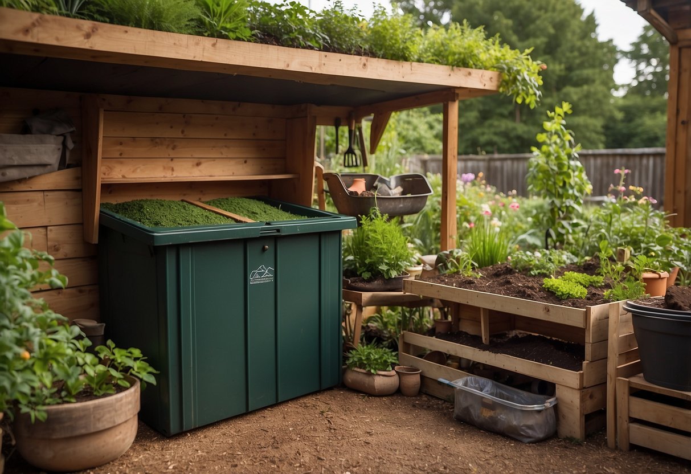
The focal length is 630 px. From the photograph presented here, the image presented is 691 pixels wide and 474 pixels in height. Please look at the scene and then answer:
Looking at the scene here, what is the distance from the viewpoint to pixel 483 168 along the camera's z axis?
1399 centimetres

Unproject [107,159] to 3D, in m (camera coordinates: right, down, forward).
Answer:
(-1.50, -0.49, 3.94)

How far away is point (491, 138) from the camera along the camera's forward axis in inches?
834

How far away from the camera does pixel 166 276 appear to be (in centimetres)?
327

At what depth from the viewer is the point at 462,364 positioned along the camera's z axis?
4.07 meters

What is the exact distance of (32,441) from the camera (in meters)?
2.87

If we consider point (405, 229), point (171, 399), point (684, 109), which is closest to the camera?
point (171, 399)

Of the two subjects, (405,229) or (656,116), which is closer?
(405,229)

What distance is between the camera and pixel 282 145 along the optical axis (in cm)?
482

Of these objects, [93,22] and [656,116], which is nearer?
[93,22]

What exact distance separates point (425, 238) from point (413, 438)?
3.70 meters

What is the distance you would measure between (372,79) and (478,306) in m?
1.53

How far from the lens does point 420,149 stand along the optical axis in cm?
1720

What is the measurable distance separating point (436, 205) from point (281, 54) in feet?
13.4

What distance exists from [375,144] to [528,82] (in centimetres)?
141

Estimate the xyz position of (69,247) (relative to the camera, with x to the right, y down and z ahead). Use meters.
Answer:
(-1.67, 0.06, 3.79)

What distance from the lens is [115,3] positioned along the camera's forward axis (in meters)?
2.96

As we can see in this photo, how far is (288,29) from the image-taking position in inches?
142

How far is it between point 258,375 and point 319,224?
988mm

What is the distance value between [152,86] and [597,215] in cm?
394

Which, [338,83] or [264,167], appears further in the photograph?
[264,167]

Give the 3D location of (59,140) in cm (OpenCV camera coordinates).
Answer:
(-164, -55, 360)

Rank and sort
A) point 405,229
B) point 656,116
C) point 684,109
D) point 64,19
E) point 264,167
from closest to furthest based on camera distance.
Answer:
point 64,19
point 264,167
point 684,109
point 405,229
point 656,116
